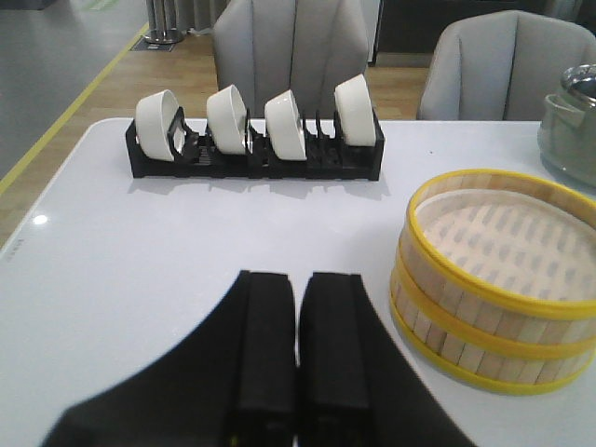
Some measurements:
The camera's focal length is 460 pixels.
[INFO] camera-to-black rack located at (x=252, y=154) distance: 74.6 cm
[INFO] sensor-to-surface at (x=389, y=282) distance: 54.9 cm
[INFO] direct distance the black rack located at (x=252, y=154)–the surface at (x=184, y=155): 11.1 cm
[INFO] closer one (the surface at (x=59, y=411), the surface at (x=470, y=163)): The surface at (x=59, y=411)
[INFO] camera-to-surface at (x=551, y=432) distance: 41.8 cm
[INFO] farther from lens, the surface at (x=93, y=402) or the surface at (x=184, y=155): The surface at (x=184, y=155)
